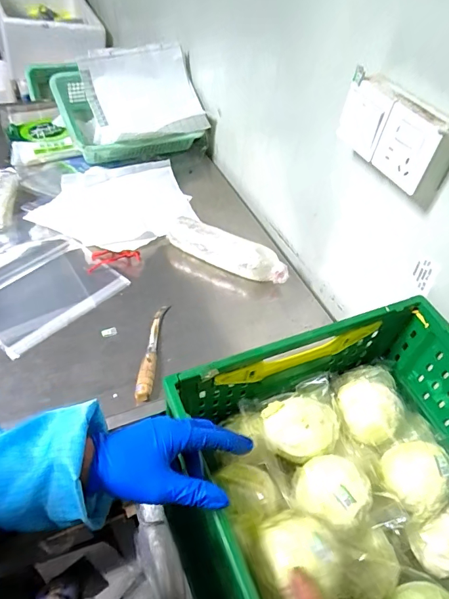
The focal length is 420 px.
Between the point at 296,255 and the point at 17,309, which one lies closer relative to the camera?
the point at 17,309

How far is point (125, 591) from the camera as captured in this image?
108.5cm

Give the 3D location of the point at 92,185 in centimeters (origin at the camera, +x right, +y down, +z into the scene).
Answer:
(-31.4, -27.2, 99.2)

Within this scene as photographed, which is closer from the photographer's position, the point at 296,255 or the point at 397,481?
the point at 397,481

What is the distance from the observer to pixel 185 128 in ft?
3.395

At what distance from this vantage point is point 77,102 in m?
1.111

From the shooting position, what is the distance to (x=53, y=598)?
3.370ft

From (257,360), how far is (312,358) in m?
0.114

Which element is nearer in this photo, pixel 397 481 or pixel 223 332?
pixel 397 481

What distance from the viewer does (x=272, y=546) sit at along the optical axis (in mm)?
422

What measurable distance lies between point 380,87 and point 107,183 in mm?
662

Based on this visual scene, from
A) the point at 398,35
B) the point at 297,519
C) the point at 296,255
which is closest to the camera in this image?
the point at 297,519

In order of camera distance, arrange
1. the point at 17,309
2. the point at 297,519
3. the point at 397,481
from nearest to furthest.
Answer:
the point at 297,519 → the point at 397,481 → the point at 17,309

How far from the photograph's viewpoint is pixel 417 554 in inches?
20.79

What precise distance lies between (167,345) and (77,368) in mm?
152

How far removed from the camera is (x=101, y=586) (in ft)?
3.580

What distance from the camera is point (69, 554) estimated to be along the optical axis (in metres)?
1.129

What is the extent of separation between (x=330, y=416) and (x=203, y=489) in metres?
0.252

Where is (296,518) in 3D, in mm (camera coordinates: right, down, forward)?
(77, 234, 444)

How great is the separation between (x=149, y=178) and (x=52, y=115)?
0.349m

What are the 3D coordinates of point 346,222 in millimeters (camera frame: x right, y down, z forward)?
(240, -150, 815)

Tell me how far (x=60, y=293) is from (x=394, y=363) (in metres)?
0.603

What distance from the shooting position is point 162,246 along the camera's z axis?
89.9cm
